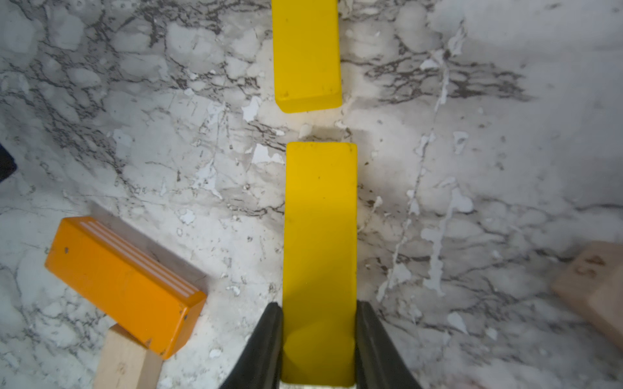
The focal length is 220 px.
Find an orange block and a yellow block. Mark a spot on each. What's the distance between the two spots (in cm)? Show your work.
Orange block: pixel (117, 277), depth ≈ 10.8 cm
Yellow block: pixel (308, 354), depth ≈ 7.9 cm
Gap across the image ≈ 9.7 cm
Depth gap = 10.8 - 7.9 = 2.9 cm
Distance = √(gap across the image² + depth gap²) = √(9.7² + 2.9²) = 10.1 cm
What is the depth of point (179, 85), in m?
0.12
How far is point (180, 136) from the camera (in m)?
0.12
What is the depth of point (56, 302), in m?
0.13
